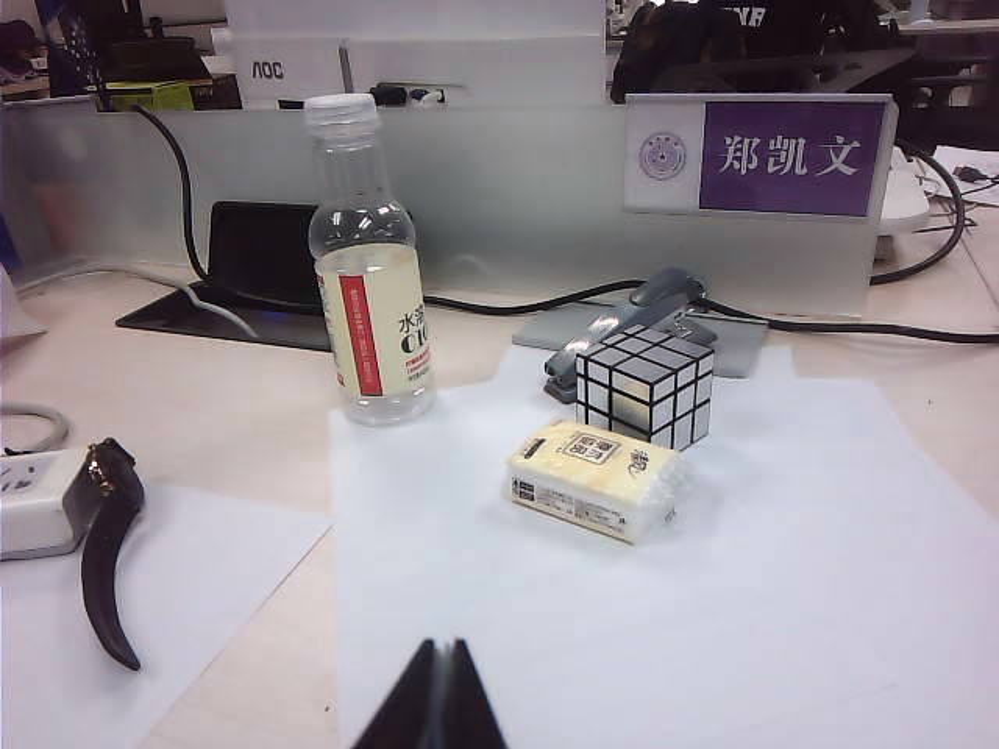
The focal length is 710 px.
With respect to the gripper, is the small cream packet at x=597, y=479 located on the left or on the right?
Should be right.

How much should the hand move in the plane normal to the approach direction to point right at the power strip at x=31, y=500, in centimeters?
It's 23.9cm left and 16.4cm down in the gripper's frame.

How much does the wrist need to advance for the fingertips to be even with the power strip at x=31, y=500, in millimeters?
Roughly 209mm ahead of the tips.

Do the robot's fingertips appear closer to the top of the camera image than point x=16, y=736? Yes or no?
Yes.

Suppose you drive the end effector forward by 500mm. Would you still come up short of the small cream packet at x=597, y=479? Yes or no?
No.

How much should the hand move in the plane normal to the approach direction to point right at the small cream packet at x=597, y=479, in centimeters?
Shift 4.9cm right and 15.0cm down.

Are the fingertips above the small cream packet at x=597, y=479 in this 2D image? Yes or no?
No.

